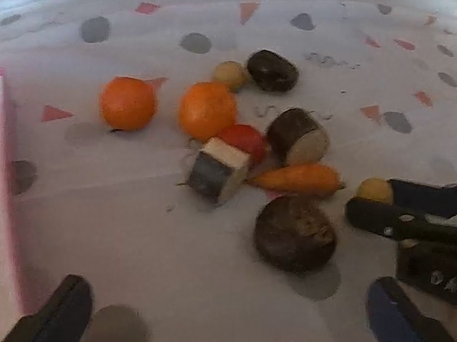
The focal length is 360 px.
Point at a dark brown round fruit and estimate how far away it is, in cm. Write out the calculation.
Position in the image: (295, 238)
Edges: (254, 234), (336, 234)
Apparent size = 336 − 254 = 82 px
Real size ≈ 4.3 cm
Depth = focal length × real size ÷ apparent size = 360 × 4.3 ÷ 82 = 18.9 cm
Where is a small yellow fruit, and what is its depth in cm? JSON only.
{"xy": [230, 73], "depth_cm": 28.3}
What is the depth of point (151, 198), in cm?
20.6
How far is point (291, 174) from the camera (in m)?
0.22
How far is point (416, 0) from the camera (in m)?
0.53
